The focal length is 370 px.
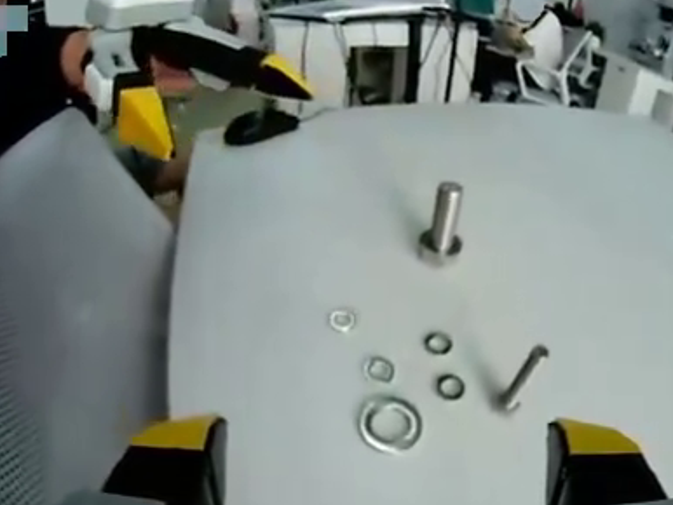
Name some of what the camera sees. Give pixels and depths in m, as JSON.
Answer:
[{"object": "large bolt", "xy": [443, 223], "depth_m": 0.268}, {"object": "large washer", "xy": [391, 425], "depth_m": 0.191}]

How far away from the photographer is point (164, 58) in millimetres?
229

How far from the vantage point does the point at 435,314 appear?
0.252 meters

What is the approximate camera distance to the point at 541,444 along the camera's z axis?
0.558 feet

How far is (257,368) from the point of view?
0.732 ft

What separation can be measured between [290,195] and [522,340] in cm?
25.8

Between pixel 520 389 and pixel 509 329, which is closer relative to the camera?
pixel 520 389

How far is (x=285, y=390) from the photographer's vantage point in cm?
21.1

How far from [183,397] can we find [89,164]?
0.668 feet

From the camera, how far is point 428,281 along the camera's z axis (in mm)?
276

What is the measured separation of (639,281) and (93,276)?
0.465 m

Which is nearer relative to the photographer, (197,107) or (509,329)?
(509,329)

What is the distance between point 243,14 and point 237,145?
135.27 inches

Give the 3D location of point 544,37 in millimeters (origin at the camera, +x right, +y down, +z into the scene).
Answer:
(1195, -1303, 1665)

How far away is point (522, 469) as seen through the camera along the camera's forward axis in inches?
6.33

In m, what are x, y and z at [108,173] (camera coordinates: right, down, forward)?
(-0.202, -0.070, 0.277)

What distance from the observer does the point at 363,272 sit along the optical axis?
0.286m

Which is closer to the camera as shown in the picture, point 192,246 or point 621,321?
point 621,321
